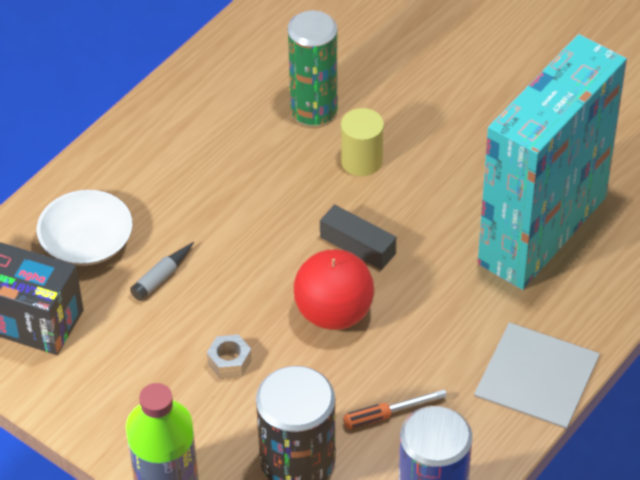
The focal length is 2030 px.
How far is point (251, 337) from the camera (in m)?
2.07
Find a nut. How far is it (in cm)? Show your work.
Pixel: (229, 347)
Opposite edges: (207, 358), (250, 355)
Apparent size = √((250 − 207)² + (358 − 355)²) = 43 px
True size ≈ 4.3 cm
Depth = focal length × true size ÷ apparent size = 2030 × 4.3 ÷ 43 = 203.0 cm
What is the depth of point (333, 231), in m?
2.13
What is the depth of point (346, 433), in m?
2.00
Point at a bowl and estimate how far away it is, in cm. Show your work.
Pixel: (84, 227)
Opposite edges: (37, 228), (130, 228)
Apparent size = 130 − 37 = 93 px
True size ≈ 9.8 cm
Depth = focal length × true size ÷ apparent size = 2030 × 9.8 ÷ 93 = 213.9 cm
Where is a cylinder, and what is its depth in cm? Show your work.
Pixel: (362, 142)
Opposite edges: (362, 108), (362, 175)
Apparent size = 175 − 108 = 67 px
True size ≈ 7.3 cm
Depth = focal length × true size ÷ apparent size = 2030 × 7.3 ÷ 67 = 221.2 cm
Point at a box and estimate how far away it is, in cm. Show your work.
Pixel: (549, 160)
Opposite edges: (529, 282), (564, 48)
Apparent size = √((564 − 529)² + (282 − 48)²) = 237 px
True size ≈ 25.1 cm
Depth = focal length × true size ÷ apparent size = 2030 × 25.1 ÷ 237 = 215.0 cm
